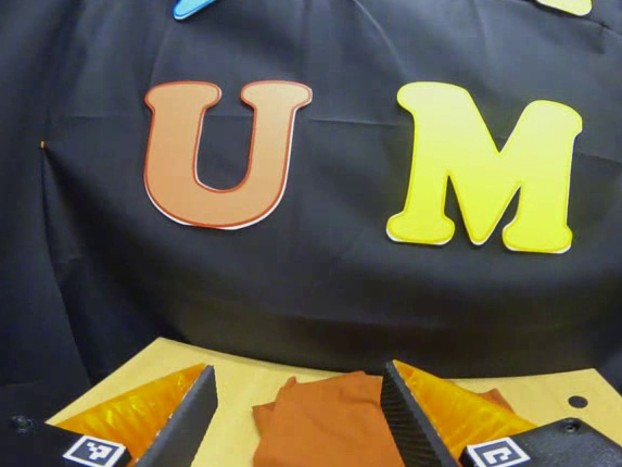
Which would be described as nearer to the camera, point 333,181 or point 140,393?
point 140,393

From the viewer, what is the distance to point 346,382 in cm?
60.3

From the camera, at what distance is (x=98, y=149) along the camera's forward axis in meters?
0.548

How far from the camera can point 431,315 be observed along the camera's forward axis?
23.22 inches

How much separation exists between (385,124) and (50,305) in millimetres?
808

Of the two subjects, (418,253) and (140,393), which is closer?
(140,393)

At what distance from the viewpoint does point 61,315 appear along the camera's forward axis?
62.0 cm

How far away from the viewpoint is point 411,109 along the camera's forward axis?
0.524 metres

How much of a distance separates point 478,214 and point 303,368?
0.486m

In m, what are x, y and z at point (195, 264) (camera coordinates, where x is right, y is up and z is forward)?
(-0.216, -0.067, 0.625)

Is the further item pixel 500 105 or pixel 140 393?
pixel 500 105

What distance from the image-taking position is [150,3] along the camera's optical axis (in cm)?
49.5

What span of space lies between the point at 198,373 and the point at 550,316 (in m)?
0.687

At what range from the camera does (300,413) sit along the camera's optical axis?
51.2cm

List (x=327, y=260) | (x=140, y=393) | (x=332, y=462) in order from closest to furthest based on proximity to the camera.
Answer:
1. (x=140, y=393)
2. (x=332, y=462)
3. (x=327, y=260)

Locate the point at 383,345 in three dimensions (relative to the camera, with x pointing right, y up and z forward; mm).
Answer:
(141, -247, 628)

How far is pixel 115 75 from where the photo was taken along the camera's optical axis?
0.519m

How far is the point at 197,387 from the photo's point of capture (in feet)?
0.382

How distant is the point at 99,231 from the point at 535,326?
2.999ft

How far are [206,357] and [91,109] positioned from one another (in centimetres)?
62.7

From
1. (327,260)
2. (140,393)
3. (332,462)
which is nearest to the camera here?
(140,393)

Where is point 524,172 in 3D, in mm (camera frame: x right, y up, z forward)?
(375, 120, 517)

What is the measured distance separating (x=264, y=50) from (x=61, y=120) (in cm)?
43.1
